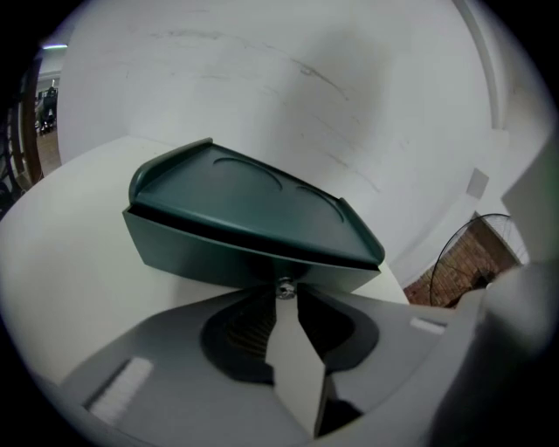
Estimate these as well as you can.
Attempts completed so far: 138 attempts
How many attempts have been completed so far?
138 attempts

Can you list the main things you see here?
I can see a dark green box, a small shiny knob, gripper jaws, a white surface, a marked white wall and part of a brick area.

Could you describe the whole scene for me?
A dark green box with a sloping top sits on a white surface, with the gripper reaching toward a small shiny knob on its front. Behind it is a white wall with scuff marks. A brick area shows at the right, and part of another room is visible at the far left.

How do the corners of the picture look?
Dark, with a rounded black border

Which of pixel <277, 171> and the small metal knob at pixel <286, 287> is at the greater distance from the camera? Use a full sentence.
As for pixel <277, 171> and the small metal knob at pixel <286, 287>, the farther away is pixel <277, 171>.

